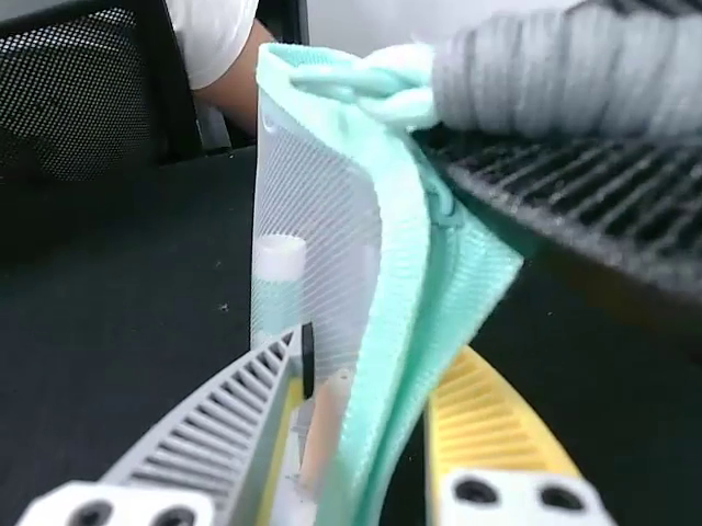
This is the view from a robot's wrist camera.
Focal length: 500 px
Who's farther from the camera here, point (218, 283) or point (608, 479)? Point (218, 283).
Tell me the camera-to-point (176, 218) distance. 43.9 cm.
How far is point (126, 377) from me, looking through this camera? 32.3 cm.
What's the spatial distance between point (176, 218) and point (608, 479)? 36.8 cm.
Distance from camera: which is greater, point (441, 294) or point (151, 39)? Point (151, 39).
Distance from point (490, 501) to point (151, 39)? 52.1 cm.
